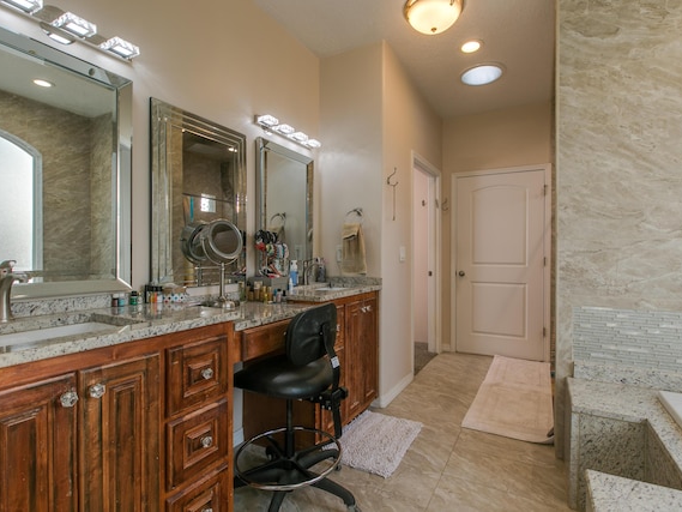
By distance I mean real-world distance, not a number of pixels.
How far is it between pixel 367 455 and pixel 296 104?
2430 mm

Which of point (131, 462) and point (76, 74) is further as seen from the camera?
point (76, 74)

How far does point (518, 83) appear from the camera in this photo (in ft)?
10.8

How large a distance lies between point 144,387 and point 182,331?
202 millimetres

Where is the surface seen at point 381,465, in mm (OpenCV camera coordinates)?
(221, 1124, 1912)

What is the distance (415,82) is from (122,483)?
3458mm

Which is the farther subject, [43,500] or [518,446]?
[518,446]

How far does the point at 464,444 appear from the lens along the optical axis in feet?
7.03

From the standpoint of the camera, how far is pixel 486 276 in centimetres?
398

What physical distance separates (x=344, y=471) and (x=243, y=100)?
2240 millimetres

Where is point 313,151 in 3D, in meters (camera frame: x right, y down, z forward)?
(-0.22, -0.84, 2.89)

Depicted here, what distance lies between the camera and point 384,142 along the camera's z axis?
267 centimetres

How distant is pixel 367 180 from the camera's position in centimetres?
272

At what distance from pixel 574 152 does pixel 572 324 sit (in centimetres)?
92

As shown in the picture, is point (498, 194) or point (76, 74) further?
point (498, 194)

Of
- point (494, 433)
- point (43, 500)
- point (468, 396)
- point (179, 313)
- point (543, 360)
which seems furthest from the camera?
point (543, 360)

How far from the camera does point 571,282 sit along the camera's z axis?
74.5 inches

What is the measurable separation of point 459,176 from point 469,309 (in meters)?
1.54

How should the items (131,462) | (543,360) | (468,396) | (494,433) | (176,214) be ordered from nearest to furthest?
(131,462) → (176,214) → (494,433) → (468,396) → (543,360)

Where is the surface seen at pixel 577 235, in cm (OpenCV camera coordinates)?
(127, -11, 187)

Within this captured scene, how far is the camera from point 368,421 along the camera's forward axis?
242 centimetres

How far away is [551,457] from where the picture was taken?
6.53ft

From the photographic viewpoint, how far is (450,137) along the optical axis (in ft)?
13.6
